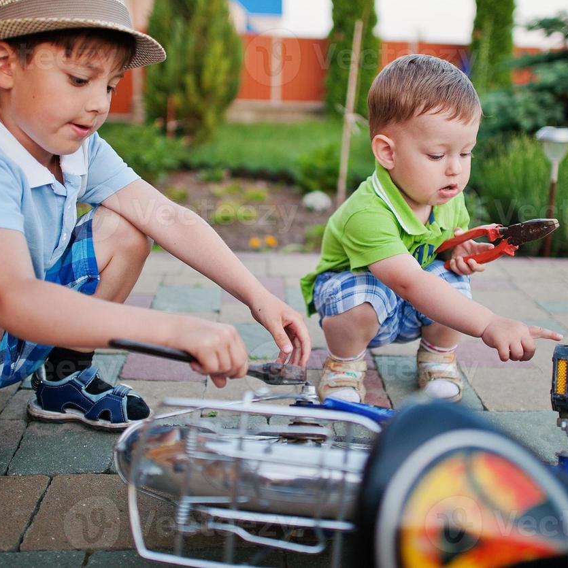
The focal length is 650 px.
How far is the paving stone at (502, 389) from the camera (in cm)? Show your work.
Opposite edges: (467, 379), (550, 376)
True span ≈ 28.1 cm
Span in pixels = √((550 - 467)² + (379 - 376)²) = 83 px
Distance from the camera = focal length · true span / span in pixels = 650 · 28.1 / 83 = 220.1 cm
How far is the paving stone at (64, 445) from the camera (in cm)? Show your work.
Opposite edges: (18, 448), (112, 450)
True span ≈ 24.5 cm
Span in pixels = √((112 - 18)² + (450 - 448)²) = 94 px
Distance from the camera = focal length · true span / span in pixels = 650 · 24.5 / 94 = 169.4 cm
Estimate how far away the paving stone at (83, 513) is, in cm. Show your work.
Opposite edges: (20, 545), (133, 546)
True span ≈ 24.8 cm
Span in pixels = √((133 - 20)² + (546 - 545)²) = 113 px
Distance from the camera = focal length · true span / span in pixels = 650 · 24.8 / 113 = 142.7 cm
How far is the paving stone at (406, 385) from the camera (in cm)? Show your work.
Opposite edges: (372, 357), (484, 408)
True span ≈ 41.8 cm
Span in pixels = √((484 - 372)² + (408 - 357)²) = 123 px
Distance from the camera = focal length · true span / span in pixels = 650 · 41.8 / 123 = 220.9 cm
